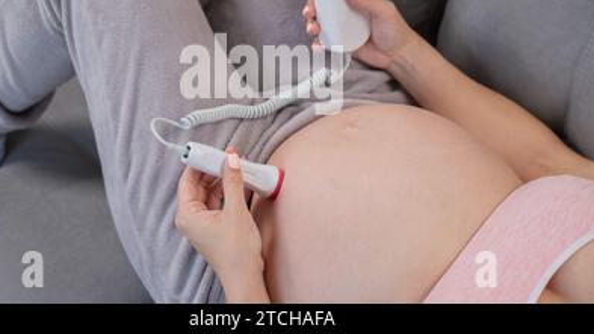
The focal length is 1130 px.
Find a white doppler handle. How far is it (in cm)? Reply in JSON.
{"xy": [250, 170], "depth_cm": 124.9}
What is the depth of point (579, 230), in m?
1.126
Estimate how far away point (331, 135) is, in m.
1.298
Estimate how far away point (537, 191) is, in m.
1.206
